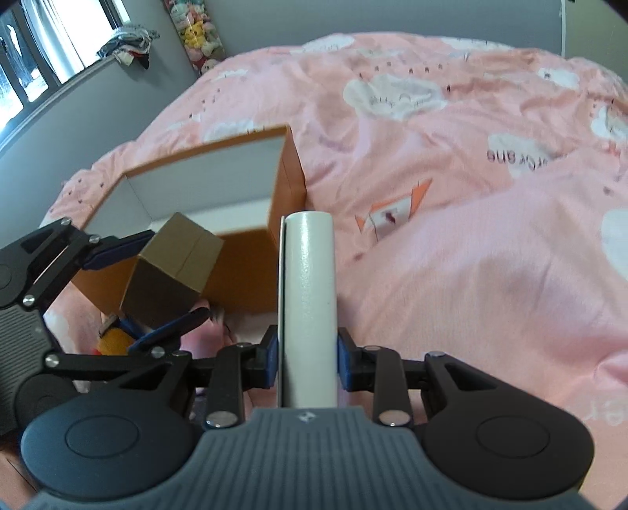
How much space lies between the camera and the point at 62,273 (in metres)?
0.13

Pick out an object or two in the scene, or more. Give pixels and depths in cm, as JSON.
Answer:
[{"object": "pink bedspread", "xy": [451, 243], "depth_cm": 18.3}]

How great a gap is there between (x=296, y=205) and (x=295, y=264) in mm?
222

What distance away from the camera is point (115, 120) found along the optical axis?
1306 millimetres

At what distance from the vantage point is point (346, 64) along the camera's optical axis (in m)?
0.53

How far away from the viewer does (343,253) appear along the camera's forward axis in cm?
32.2

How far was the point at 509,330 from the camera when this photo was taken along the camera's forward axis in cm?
13.1

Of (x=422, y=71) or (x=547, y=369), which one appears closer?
(x=547, y=369)

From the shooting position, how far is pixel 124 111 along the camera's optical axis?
52.73 inches

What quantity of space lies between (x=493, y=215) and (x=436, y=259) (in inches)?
2.22

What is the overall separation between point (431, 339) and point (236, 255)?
16.8 centimetres

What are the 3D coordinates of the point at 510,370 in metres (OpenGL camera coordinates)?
(0.106, -0.056, -0.121)

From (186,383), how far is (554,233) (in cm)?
21.4

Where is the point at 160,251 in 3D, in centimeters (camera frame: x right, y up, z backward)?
(-8.7, 0.8, -15.6)

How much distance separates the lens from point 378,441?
4.8 cm

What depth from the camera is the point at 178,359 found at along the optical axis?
0.08m

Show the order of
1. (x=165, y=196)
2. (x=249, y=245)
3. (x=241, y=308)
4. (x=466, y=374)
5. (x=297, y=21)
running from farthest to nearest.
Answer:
(x=297, y=21) > (x=165, y=196) > (x=241, y=308) > (x=249, y=245) > (x=466, y=374)

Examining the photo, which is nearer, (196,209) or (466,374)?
(466,374)
